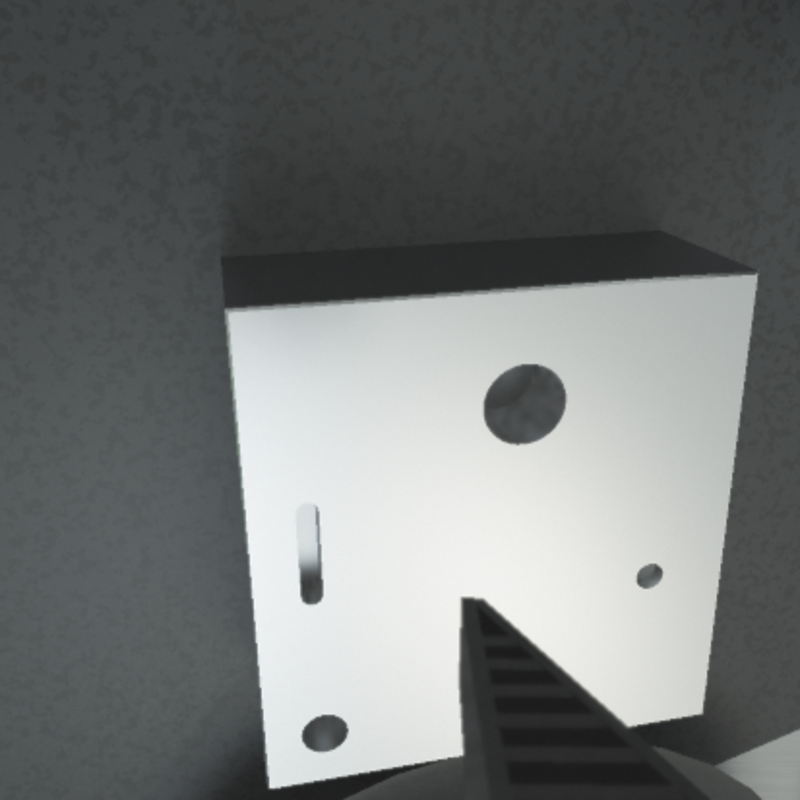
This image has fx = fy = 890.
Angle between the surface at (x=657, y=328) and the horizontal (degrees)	0°
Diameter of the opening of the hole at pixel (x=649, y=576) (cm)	0.6 centimetres
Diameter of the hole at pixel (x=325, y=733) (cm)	0.9 centimetres
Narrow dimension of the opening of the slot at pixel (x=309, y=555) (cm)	0.4 centimetres
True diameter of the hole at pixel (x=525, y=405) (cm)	1.6 centimetres
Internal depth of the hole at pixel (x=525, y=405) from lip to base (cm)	1.7 centimetres
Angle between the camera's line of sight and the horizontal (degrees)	65°
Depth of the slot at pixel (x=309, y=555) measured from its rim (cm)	0.8 centimetres
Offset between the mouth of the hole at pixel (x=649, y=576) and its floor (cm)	0.3 centimetres
